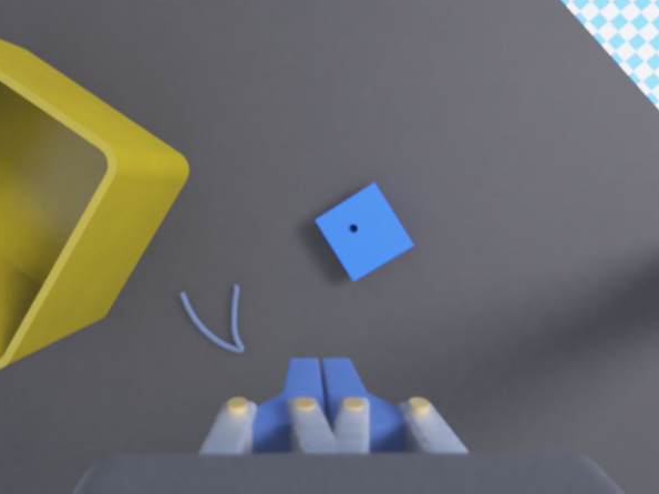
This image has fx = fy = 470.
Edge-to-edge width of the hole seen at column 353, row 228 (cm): 0.8
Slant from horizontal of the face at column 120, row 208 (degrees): 90
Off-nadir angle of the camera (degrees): 9
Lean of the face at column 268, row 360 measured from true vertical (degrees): 90
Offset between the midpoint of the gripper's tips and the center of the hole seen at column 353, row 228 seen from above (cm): 2.3
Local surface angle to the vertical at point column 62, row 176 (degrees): 90
